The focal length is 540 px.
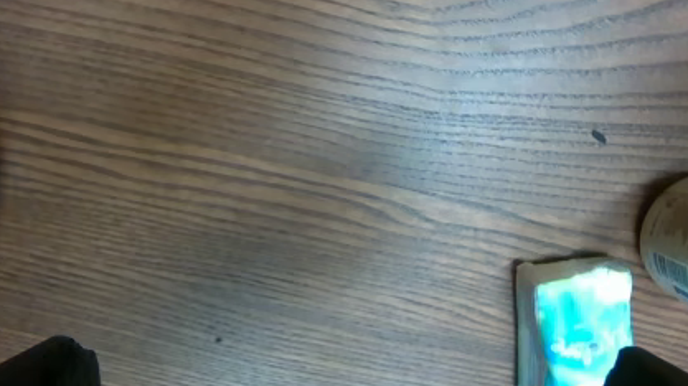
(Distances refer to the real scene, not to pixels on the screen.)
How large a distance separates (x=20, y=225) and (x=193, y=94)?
0.361ft

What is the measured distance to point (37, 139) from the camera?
0.856 feet

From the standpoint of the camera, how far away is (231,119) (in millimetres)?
261

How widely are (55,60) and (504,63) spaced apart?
216 mm

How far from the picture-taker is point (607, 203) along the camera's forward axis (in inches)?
10.69

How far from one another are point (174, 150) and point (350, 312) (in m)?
0.121

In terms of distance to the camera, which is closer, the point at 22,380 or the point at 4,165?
the point at 22,380

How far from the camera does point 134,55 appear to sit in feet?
0.837

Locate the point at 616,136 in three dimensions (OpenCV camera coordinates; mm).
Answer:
(137, -29, 266)

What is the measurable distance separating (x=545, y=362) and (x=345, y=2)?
19.5cm

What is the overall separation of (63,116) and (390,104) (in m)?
0.159

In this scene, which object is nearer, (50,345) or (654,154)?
(50,345)

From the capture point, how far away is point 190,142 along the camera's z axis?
263 millimetres

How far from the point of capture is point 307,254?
27.3 centimetres

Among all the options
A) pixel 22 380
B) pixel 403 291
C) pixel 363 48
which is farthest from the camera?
pixel 403 291

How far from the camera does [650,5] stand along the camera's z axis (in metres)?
0.256

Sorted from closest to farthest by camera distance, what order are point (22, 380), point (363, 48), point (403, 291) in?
point (22, 380) → point (363, 48) → point (403, 291)

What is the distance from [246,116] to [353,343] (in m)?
0.129

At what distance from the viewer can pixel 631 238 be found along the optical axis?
275 millimetres

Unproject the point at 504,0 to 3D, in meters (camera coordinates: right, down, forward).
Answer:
(0.077, -0.092, 0.254)

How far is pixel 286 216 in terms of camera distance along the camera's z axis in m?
0.270

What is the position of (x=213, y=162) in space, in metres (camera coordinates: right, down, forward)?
(-0.064, -0.015, 0.264)

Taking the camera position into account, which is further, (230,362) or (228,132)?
(230,362)
